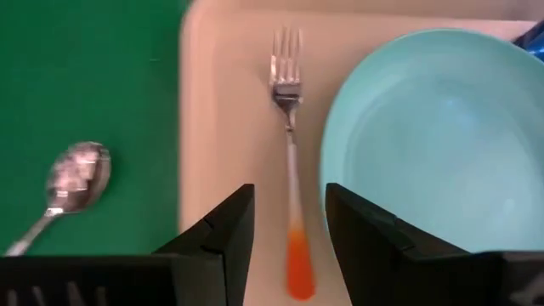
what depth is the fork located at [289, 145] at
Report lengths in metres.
roughly 0.211 m
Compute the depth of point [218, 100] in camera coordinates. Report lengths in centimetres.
roughly 21.3 cm
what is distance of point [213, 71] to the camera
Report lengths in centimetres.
roughly 21.8 cm
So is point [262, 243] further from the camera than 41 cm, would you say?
no
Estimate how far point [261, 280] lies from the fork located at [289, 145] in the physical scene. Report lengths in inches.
roughly 3.8 in
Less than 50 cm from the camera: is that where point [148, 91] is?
yes
